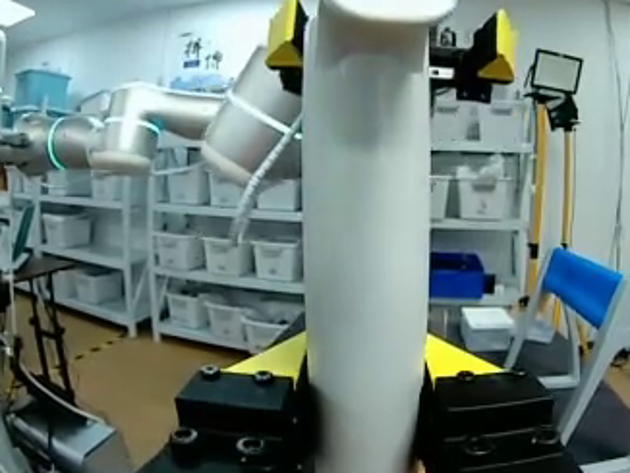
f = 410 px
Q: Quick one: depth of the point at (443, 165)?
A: 2.42 metres.
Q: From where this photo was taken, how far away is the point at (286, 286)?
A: 2.37 metres.
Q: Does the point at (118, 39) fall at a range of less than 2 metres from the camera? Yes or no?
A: No.
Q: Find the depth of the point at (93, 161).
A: 0.75 metres.
